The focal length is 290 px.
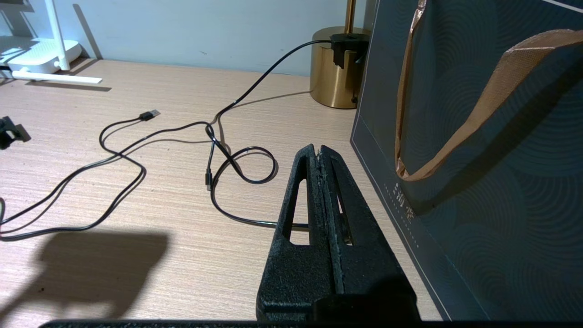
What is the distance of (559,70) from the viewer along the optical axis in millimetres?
146

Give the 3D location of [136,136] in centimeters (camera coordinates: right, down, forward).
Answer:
(-24.3, -4.4, 45.0)

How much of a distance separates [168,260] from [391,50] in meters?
0.313

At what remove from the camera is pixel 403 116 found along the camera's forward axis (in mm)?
288

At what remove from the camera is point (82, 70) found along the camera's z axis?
604 millimetres

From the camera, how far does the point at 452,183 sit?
23.9 cm

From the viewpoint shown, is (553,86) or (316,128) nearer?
(553,86)

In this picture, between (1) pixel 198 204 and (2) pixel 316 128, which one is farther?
(2) pixel 316 128

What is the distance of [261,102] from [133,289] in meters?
0.356

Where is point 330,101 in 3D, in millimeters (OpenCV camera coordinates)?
(62, -111, 519)

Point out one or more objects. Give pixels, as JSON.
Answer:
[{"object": "dark paper bag", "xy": [478, 137]}]

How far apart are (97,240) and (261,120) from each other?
28.4 centimetres

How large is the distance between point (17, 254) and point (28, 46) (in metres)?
0.513

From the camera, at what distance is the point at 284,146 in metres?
0.445

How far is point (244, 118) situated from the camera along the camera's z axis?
19.48 inches

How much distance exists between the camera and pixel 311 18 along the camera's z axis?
1.768ft

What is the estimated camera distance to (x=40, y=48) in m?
0.589

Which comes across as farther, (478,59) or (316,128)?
(316,128)
